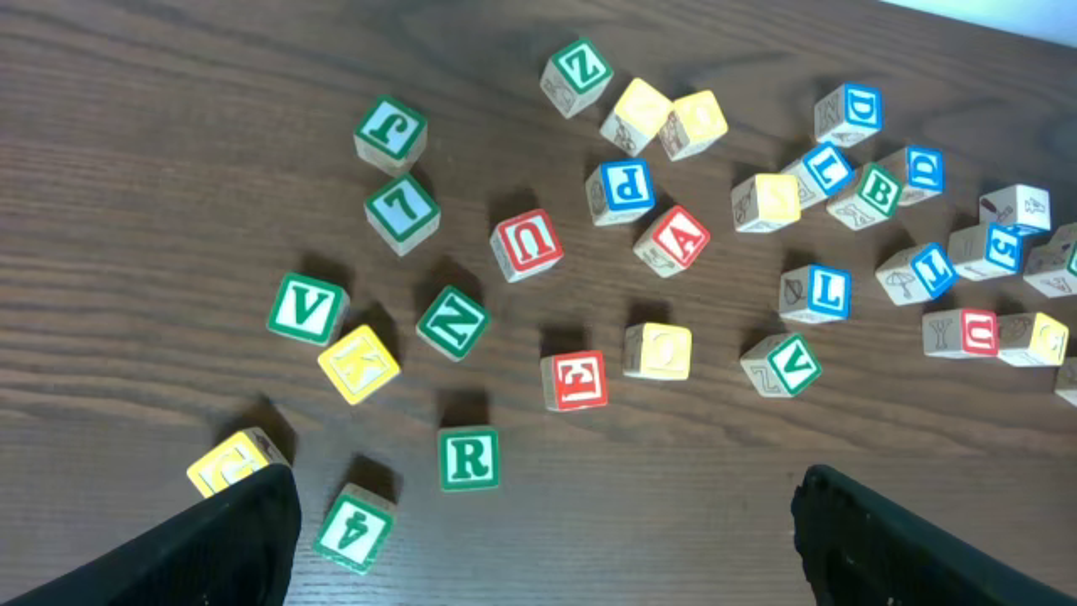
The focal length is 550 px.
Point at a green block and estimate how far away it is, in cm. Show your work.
Position in the image: (468, 455)
Endpoints: (469, 428), (469, 490)
Size in pixels = 490 − 428 = 62 px
True size ≈ 3.1 cm
Depth = focal length × true size / size in pixels = 550 × 3.1 / 62 = 27.5 cm
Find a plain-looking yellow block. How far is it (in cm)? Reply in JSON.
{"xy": [244, 453], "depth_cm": 25.7}
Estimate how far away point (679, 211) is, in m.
0.329
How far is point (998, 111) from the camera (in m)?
0.447
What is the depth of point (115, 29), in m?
0.302
